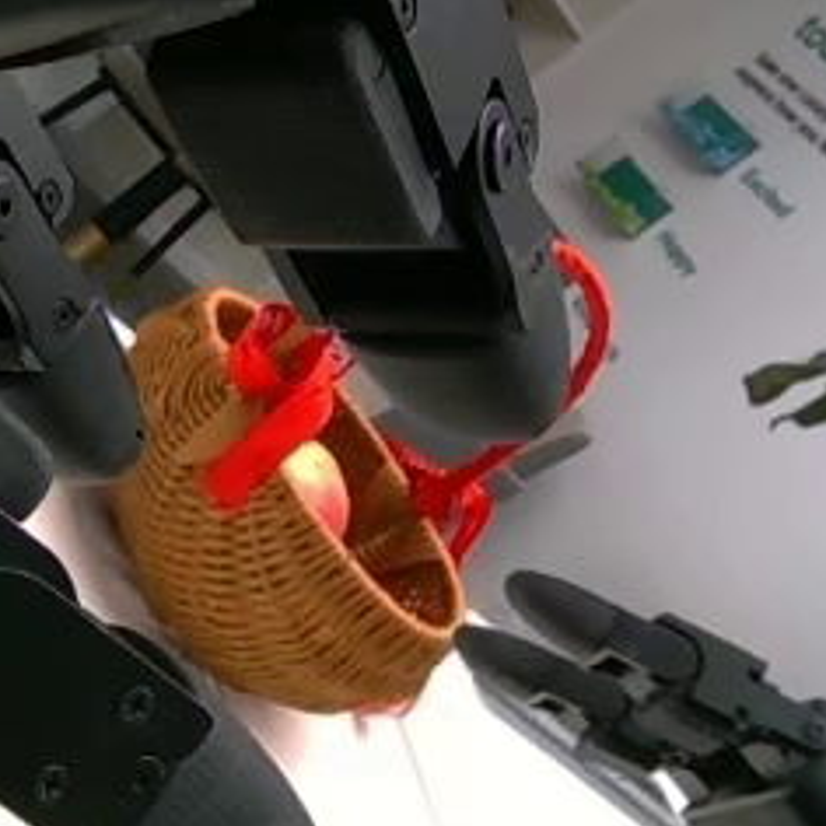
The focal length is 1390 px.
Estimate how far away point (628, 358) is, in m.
3.400
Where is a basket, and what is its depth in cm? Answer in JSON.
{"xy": [288, 544], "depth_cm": 51.3}
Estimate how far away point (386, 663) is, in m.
0.533
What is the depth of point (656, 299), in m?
3.453
